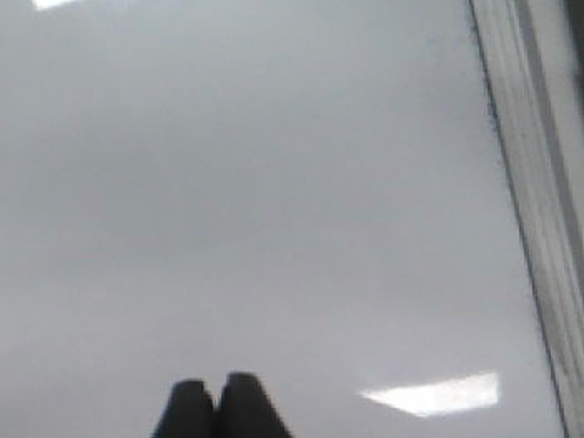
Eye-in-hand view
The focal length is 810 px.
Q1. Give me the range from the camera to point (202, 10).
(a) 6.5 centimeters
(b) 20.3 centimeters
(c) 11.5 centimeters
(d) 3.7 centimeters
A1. b

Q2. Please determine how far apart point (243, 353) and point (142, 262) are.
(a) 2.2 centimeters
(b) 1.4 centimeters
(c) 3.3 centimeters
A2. c

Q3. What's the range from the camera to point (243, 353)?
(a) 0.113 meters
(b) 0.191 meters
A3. b

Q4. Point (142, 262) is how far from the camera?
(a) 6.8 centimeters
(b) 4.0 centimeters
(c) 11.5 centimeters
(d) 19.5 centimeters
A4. d

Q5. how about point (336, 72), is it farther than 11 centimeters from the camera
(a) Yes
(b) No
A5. a

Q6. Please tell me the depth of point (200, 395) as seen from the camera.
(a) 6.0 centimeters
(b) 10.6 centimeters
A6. b

